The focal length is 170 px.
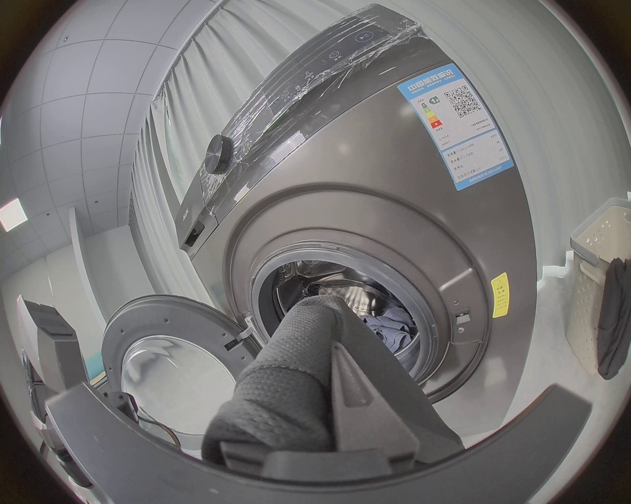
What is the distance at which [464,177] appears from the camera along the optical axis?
0.360ft

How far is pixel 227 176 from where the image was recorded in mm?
213

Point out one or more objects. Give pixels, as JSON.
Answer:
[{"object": "dark cloth", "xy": [614, 319]}]

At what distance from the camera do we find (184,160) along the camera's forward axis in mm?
1068

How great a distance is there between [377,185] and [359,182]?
1.7 cm

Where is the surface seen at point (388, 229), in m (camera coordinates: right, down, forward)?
(0.075, -0.022, 0.166)

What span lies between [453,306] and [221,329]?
1.258 ft

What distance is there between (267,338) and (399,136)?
0.39 metres

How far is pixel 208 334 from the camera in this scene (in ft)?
0.95

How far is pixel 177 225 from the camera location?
1.153 ft

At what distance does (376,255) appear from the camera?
18.0 cm

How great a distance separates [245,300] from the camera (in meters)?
0.33

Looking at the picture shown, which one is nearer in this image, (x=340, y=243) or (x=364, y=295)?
(x=340, y=243)

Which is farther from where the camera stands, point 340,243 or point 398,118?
point 340,243

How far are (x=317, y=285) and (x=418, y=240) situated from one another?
490 millimetres

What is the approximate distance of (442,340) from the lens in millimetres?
171

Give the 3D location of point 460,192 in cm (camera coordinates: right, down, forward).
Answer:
(12.6, -5.1, 11.6)

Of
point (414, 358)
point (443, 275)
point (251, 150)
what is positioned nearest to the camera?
point (443, 275)
